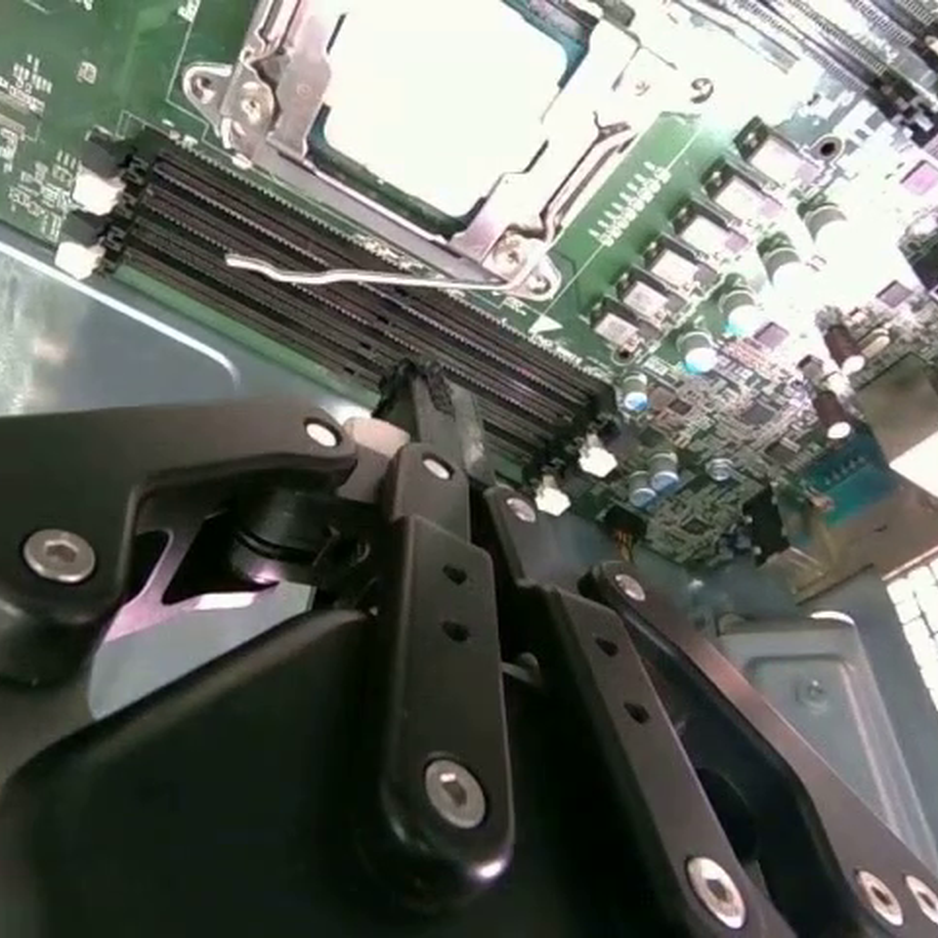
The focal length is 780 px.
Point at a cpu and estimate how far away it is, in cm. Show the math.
Location: (432, 88)
Edges: (336, 39), (542, 142)
Apparent span = sqrt((542 - 336)^2 + (142 - 39)^2) = 230 px
Actual span: about 4.9 cm
Distance from the camera = focal length * actual span / apparent span = 780 * 4.9 / 230 = 16.6 cm
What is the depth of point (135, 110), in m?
0.186
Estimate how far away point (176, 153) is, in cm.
18.8
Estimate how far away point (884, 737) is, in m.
0.184
